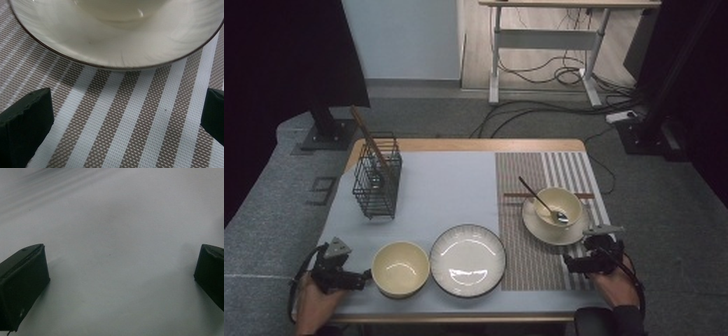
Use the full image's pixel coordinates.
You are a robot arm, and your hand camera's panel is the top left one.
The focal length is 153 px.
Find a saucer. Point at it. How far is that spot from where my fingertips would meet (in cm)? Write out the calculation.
Where the fingertips would meet: at (125, 92), depth ≈ 11.2 cm
Saucer: at (118, 52), depth ≈ 12.4 cm
Forward = object depth − fingertip depth = 12.4 − 11.2 = 1.2 cm
Right of the fingertips ≈ -0.4 cm
Down from the fingertips ≈ -3.2 cm
Distance = √(forward² + right² + down²) = √(1.2² + (-0.4)² + (-3.2)²) = 3.4 cm
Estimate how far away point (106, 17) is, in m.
0.141
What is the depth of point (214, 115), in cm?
7.8
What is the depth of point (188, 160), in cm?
10.6
